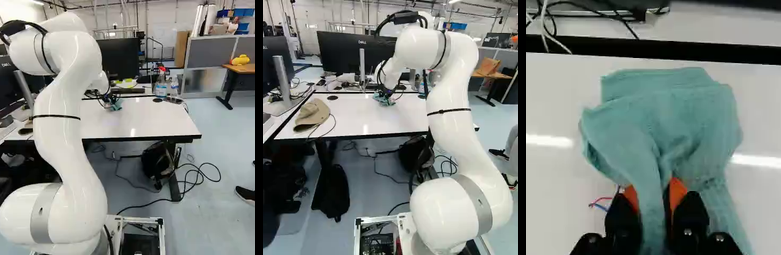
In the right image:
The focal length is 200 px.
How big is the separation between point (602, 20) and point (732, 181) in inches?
10.96

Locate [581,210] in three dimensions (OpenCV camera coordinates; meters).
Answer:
(-0.073, 0.084, 0.198)

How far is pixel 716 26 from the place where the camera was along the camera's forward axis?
0.993ft

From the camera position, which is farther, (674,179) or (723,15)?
(723,15)

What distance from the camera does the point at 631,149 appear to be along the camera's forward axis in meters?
0.16

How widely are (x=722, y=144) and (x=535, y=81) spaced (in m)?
0.24

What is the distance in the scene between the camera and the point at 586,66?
0.916ft

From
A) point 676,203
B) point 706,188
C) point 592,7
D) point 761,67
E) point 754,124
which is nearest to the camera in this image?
point 676,203

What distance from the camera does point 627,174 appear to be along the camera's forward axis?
5.71 inches

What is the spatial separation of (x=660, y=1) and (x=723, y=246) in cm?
31.7

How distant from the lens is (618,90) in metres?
0.20

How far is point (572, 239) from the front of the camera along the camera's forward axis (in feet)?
0.61

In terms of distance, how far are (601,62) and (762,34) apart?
0.23 m

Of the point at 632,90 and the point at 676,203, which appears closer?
the point at 676,203

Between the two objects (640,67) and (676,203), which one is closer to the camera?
(676,203)

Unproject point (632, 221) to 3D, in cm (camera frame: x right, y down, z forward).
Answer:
(-1.3, 5.8, 12.0)

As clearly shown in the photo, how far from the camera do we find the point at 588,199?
20.2 cm

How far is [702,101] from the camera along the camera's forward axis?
0.621 feet

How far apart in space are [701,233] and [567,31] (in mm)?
307

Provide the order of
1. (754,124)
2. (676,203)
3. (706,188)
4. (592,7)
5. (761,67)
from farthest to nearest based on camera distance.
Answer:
(592,7) → (761,67) → (754,124) → (706,188) → (676,203)

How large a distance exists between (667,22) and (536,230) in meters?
0.31

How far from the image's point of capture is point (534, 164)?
219mm

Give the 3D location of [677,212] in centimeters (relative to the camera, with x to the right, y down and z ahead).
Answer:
(1.5, 5.4, 12.4)
